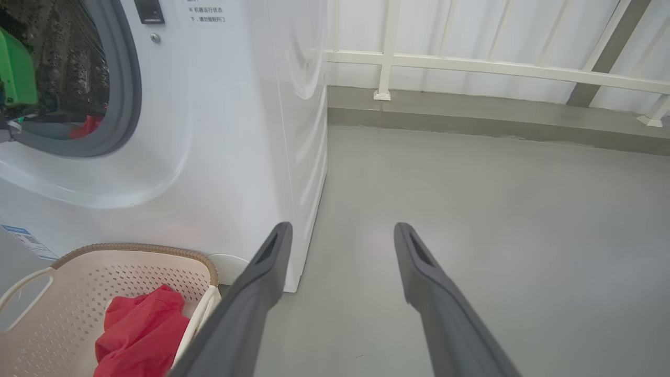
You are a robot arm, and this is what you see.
farther from camera: the spot at pixel (364, 81) than the spot at pixel (131, 339)? True or false?
True.
Depth reading at the spot at pixel (85, 267)? No need to be exact.
It's about 407 millimeters away.
Does this frame include the washing machine? True or false?
True.
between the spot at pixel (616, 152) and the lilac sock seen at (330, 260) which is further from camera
This photo doesn't show any lilac sock.
